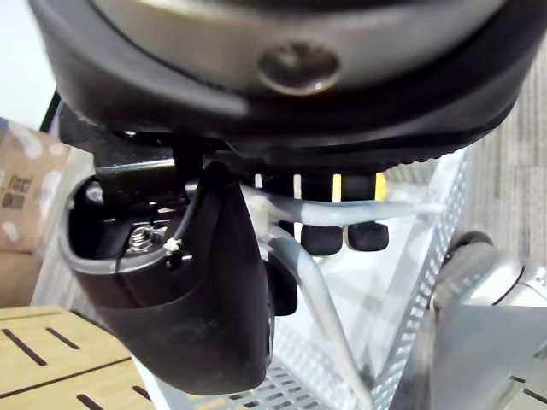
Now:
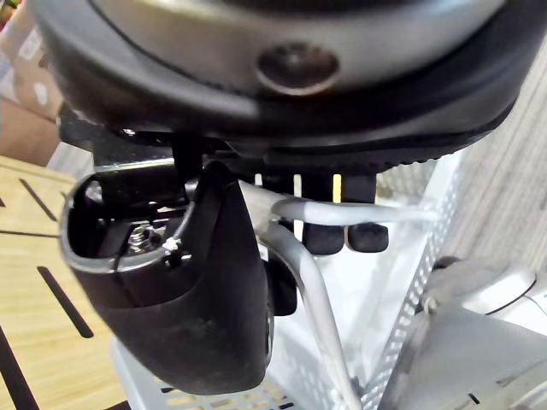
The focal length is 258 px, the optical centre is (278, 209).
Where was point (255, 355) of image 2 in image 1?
on the gripper
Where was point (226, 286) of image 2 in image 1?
on the gripper
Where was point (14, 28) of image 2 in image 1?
out of view
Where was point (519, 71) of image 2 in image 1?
on the gripper
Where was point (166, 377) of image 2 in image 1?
on the gripper
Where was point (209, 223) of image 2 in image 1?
on the gripper
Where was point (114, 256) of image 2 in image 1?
on the gripper
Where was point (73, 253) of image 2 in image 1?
on the gripper
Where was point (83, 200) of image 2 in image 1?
on the gripper
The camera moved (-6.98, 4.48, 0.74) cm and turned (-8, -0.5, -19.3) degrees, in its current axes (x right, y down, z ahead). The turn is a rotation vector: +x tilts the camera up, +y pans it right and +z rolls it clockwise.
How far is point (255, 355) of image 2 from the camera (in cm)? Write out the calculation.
Match in image 1: it moves with the camera, so can't triangulate
Depth ≈ 7.5 cm
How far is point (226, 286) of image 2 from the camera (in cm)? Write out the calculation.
Match in image 1: it moves with the camera, so can't triangulate
Depth ≈ 5.9 cm
